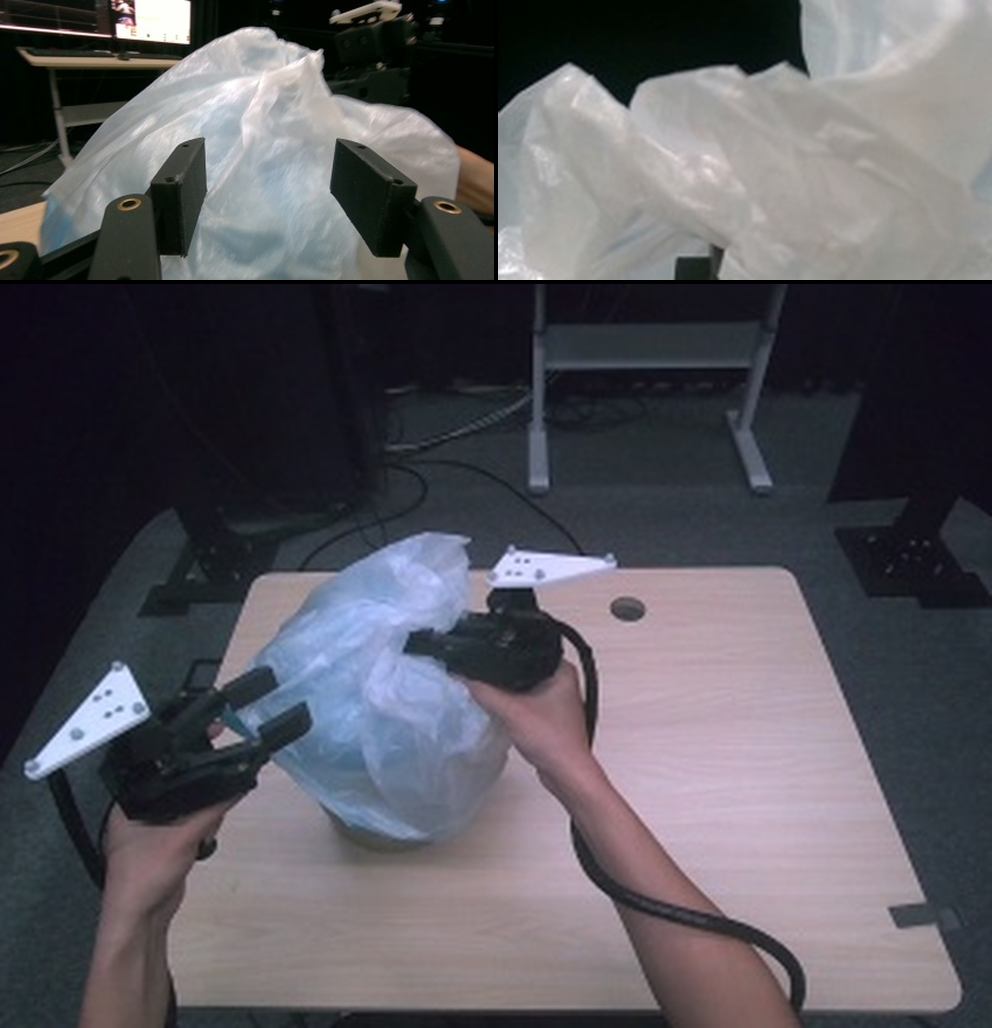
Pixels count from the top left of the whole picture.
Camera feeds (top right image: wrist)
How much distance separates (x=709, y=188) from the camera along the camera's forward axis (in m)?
0.100

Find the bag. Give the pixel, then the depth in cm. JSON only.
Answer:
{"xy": [829, 224], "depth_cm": 8.8}

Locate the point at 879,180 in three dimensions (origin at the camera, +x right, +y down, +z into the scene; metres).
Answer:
(0.021, 0.007, 0.093)

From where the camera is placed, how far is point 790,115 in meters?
0.099

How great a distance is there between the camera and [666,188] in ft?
0.343

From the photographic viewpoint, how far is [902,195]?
3.60 inches

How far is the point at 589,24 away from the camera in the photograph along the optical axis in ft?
2.943

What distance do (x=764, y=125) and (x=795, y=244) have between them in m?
0.024

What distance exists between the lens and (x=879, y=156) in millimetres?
94

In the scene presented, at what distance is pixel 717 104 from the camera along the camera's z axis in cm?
10.8

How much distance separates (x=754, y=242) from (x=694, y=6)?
89.1 centimetres

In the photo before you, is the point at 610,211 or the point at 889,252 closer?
the point at 889,252

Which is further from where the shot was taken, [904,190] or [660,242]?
[660,242]

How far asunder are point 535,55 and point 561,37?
2.00 inches

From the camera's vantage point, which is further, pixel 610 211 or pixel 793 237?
pixel 610 211

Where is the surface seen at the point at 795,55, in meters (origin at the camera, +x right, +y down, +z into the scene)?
(0.089, -0.150, 1.041)

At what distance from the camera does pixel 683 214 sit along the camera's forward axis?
3.98 inches

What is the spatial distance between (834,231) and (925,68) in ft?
0.126
